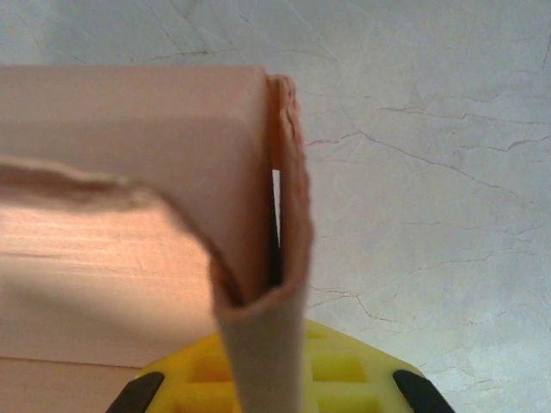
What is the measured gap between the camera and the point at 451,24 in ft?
0.557

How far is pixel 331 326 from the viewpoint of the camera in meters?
0.183

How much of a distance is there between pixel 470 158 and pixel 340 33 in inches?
3.83

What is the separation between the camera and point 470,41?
6.82 inches

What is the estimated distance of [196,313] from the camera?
8.7cm

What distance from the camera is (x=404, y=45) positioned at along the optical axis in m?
0.167

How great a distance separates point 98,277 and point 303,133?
11.3 cm

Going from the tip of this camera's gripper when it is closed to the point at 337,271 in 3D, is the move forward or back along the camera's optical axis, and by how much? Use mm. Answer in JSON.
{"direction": "forward", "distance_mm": 86}

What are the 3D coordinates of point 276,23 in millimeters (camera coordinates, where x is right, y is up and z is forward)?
(2, 84, 153)

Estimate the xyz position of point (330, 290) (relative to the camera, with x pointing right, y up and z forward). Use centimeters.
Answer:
(3.1, -4.4, 17.9)

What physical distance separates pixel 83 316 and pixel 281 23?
141 mm

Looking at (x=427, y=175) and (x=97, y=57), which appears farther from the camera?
(x=427, y=175)

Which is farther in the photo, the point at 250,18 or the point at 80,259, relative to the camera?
the point at 250,18

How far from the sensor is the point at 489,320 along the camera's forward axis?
0.667 ft

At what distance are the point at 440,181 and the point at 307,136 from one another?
0.079 m

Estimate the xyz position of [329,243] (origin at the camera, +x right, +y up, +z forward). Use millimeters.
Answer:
(30, -19, 175)

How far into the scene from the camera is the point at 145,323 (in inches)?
3.64

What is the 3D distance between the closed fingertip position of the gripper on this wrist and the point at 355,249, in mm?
97

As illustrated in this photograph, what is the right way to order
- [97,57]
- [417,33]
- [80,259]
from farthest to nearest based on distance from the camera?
[417,33], [97,57], [80,259]

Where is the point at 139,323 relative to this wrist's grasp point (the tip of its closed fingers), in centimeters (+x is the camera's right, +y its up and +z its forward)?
(-3.8, 0.3, 0.0)

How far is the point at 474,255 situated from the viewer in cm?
19.4

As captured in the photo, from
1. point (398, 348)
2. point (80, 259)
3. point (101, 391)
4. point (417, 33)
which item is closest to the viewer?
point (80, 259)

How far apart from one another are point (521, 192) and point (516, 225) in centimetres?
2.0

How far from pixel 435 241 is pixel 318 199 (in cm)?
7.3

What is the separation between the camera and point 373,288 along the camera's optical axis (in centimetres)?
18.4

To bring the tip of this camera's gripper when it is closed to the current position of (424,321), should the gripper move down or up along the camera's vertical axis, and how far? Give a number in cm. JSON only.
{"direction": "down", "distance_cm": 3.1}

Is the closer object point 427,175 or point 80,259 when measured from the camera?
point 80,259
